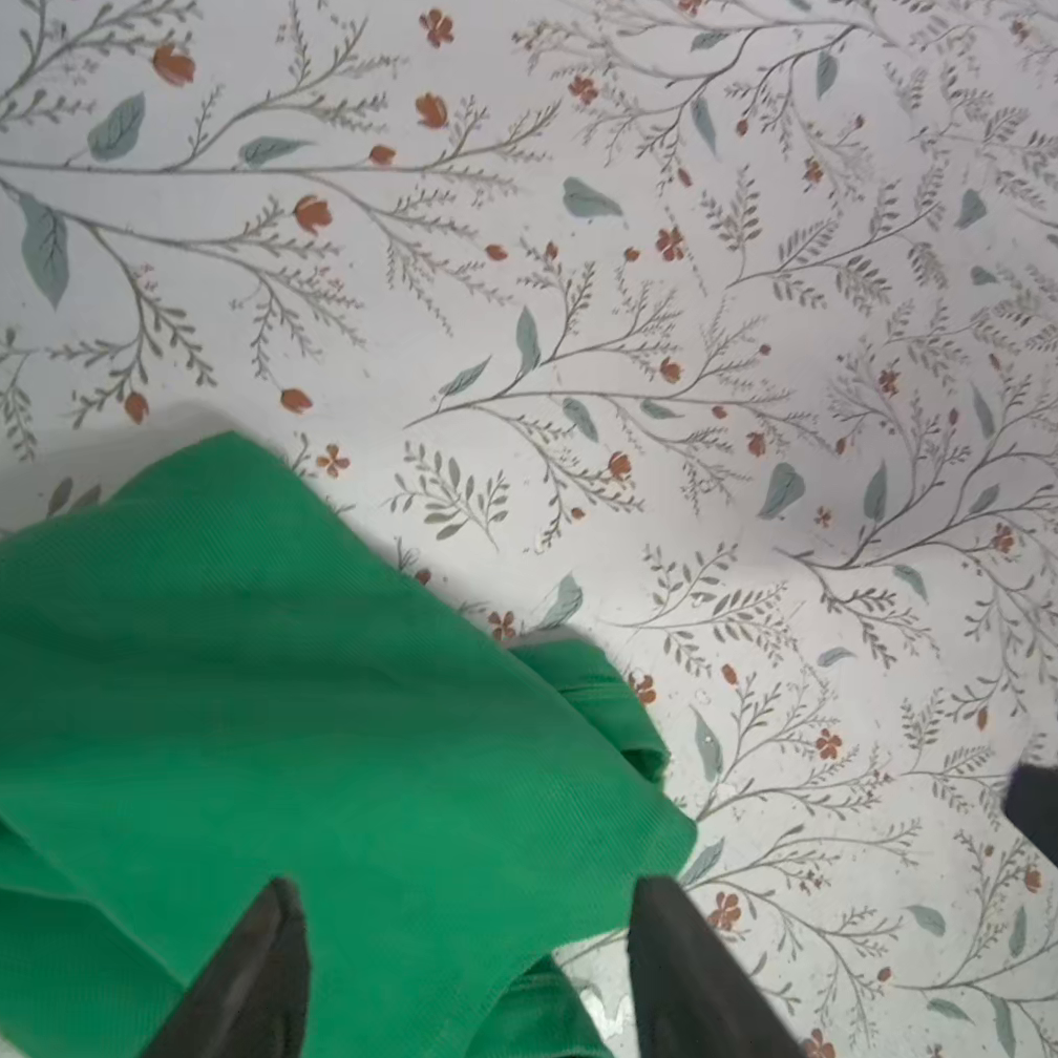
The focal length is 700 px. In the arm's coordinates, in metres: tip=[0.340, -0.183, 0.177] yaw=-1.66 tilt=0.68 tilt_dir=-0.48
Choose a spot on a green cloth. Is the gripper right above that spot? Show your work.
Green cloth: at (169, 703)
Spot straight below the gripper: (355, 770)
Gap right in the image ≈ -0.051 m
Gap up in the image ≈ 0.019 m
Image right, in the arm's axes = (cos(yaw), sin(yaw)) = (cos(-1.66), sin(-1.66)) = (-0.089, -0.996)
Image up, in the arm's axes = (-sin(yaw), cos(yaw)) = (0.996, -0.089)
Move = gap right × image right + gap up × image up = -0.051 × (-0.089, -0.996) + 0.019 × (0.996, -0.089) = (0.023, 0.049) m
Target = tip + move = (0.340, -0.183) + (0.023, 0.049) = (0.363, -0.134) m
Distance to move = √(0.023² + 0.049²) = 0.054 m
Lined up (within 0.02 m)? 0.054 ≥ 0.02, so no
